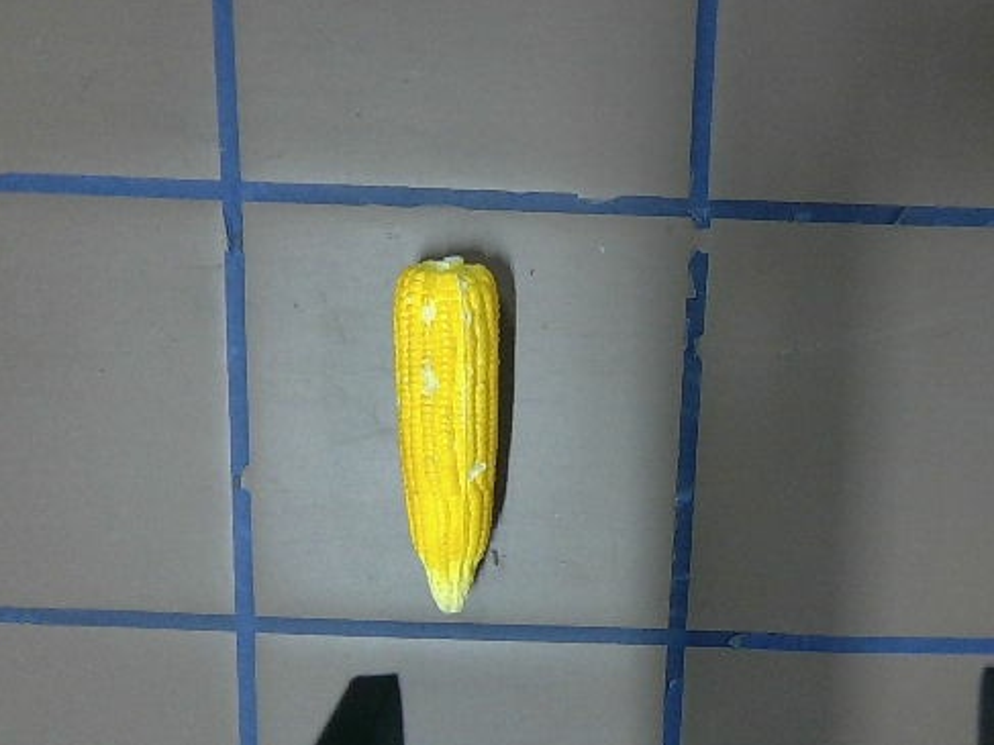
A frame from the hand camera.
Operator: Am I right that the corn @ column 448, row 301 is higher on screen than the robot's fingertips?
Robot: yes
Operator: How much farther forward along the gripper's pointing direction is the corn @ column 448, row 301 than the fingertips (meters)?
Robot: 0.290 m
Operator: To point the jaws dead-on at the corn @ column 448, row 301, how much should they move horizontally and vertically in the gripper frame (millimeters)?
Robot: 90 mm left / 50 mm up
